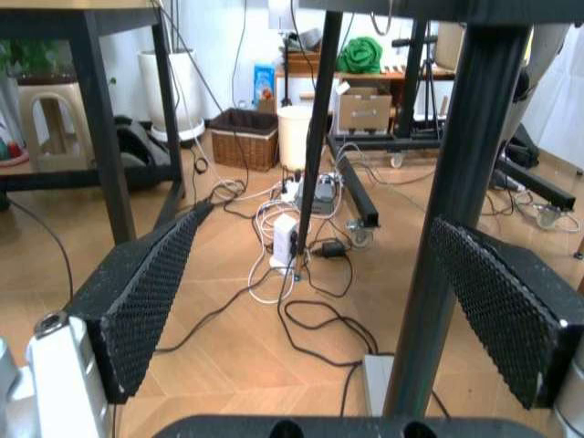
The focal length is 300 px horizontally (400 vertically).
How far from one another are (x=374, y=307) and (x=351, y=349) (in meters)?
0.183

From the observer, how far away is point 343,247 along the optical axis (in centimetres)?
128.9

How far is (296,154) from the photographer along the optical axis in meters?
1.846

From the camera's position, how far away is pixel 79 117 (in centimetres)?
160.5

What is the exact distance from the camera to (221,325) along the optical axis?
1005 millimetres

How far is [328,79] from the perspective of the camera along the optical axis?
0.828 meters

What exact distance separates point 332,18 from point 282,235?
1.986 feet

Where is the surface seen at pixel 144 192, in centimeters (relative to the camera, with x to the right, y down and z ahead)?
(-82.4, -12.3, 167.5)

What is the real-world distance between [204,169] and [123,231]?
1052 millimetres

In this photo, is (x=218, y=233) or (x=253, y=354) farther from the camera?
(x=218, y=233)

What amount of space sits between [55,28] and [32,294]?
2.624 feet

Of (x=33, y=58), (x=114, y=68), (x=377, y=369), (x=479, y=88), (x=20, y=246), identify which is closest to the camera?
(x=479, y=88)

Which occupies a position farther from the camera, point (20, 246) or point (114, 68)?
point (114, 68)

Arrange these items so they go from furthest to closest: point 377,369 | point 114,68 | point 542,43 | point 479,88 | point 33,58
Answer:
point 114,68, point 33,58, point 542,43, point 377,369, point 479,88

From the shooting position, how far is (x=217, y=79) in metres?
2.430

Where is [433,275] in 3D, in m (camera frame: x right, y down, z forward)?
(0.148, 0.042, 0.305)

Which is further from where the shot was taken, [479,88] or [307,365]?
[307,365]

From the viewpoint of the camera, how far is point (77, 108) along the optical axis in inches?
62.65

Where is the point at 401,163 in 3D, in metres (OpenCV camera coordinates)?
(0.769, -0.295, 2.036)

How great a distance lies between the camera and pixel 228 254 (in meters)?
1.285

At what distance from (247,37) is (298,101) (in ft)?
1.944

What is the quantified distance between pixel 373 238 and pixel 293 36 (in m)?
1.354

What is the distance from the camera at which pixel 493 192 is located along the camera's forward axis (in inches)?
68.00
